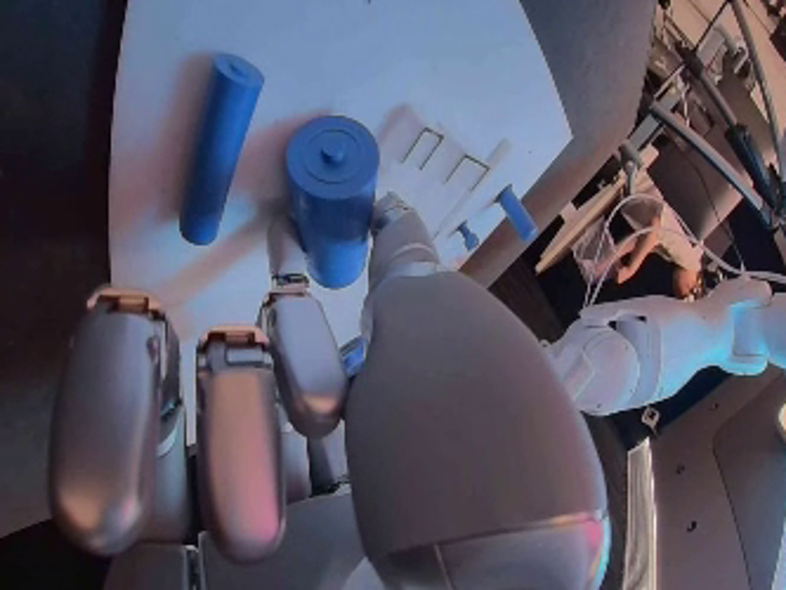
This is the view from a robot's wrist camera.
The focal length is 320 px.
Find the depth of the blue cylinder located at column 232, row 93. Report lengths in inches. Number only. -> 2.7
